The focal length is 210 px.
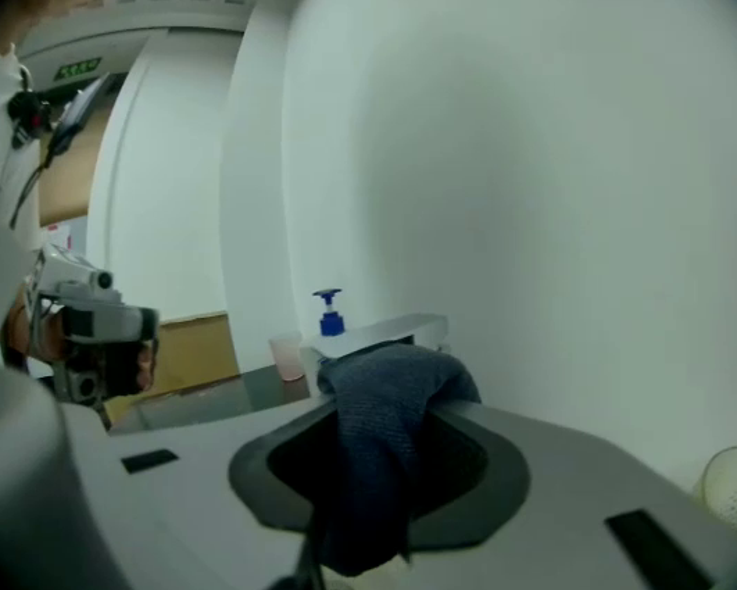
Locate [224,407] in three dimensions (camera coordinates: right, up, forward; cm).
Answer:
(-28.9, -22.4, 34.5)

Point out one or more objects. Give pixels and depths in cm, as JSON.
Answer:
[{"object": "bunched dark blue cloth", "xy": [380, 419], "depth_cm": 7.7}]

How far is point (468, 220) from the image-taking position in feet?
0.60

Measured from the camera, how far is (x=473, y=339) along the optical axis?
0.643 ft

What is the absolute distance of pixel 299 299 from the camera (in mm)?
611

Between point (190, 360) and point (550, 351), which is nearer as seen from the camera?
point (550, 351)

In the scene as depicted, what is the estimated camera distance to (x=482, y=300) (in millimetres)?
184

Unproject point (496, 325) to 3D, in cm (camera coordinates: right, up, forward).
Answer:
(11.9, -2.9, 17.5)

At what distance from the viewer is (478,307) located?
0.19 metres

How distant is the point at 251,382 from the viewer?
462 mm

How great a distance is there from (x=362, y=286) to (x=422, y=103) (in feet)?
0.89

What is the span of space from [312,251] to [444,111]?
388mm

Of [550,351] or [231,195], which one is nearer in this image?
[550,351]

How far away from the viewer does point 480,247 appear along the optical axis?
0.18m

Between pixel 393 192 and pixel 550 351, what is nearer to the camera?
pixel 550 351

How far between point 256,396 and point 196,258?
0.70 meters

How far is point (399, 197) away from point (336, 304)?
0.25 metres

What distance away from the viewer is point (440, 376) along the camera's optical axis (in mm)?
92
